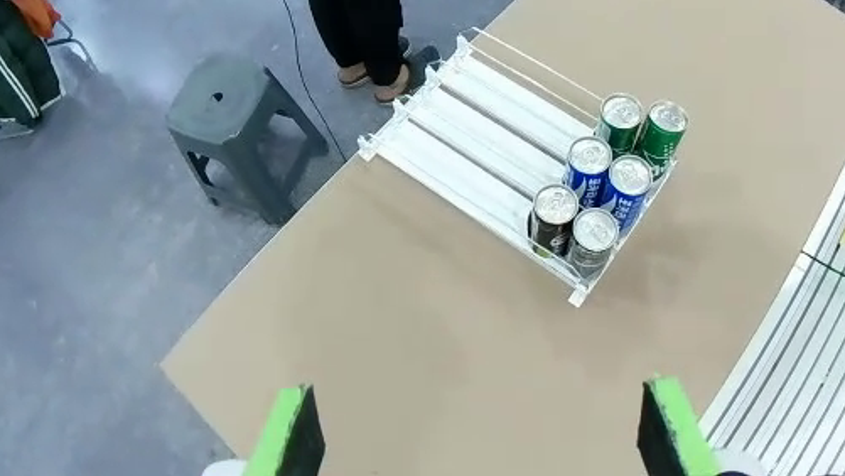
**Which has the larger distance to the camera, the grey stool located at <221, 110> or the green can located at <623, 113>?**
The grey stool

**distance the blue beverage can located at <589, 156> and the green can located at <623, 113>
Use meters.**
0.07 m

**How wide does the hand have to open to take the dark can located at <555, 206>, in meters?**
0.05 m

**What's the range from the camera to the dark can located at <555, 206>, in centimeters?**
69 cm

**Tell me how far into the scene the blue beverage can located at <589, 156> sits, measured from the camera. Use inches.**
27 in

